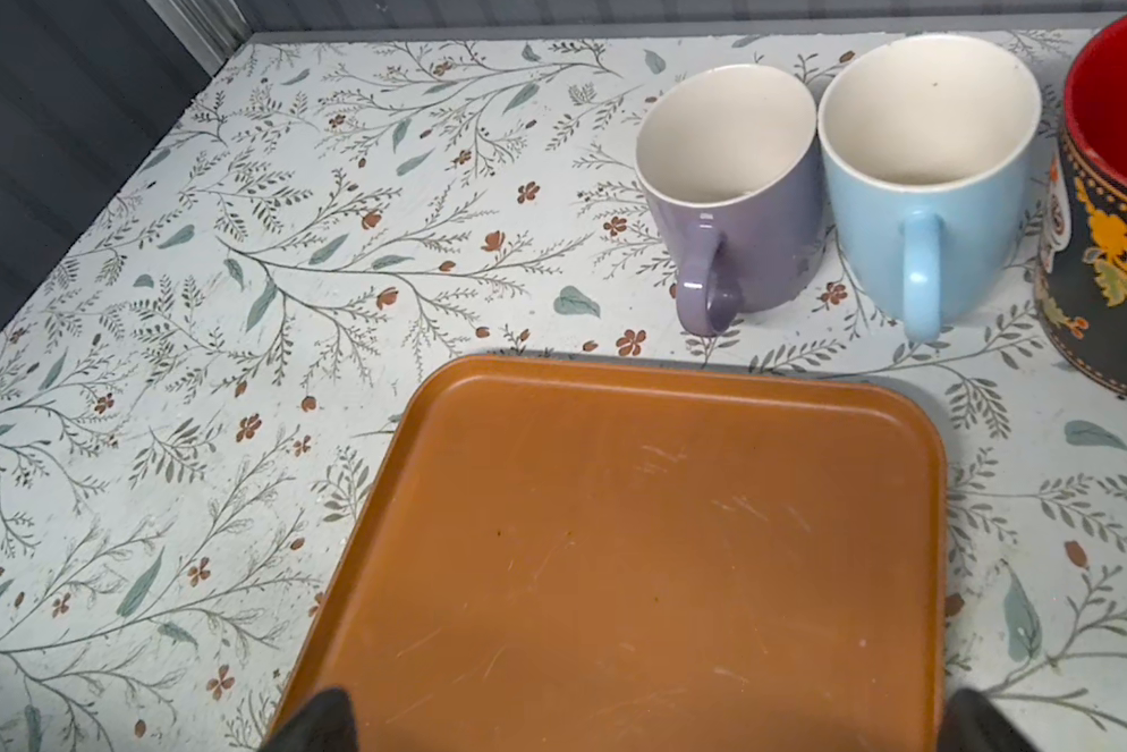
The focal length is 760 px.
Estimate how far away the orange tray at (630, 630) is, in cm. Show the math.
Actual size ≈ 27.5 cm
Edge pixels: (294, 669), (940, 684)
Apparent size = √((940 − 294)² + (684 − 669)²) = 646 px
Distance = focal length × actual size ÷ apparent size = 760 × 27.5 ÷ 646 = 32.4 cm
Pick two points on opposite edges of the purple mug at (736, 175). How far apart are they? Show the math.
Actual size ≈ 11.4 cm
Edge pixels: (706, 71), (775, 306)
Apparent size = √((775 − 706)² + (306 − 71)²) = 245 px
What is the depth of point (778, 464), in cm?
34.1
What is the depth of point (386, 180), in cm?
54.6
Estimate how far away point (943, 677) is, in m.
0.269
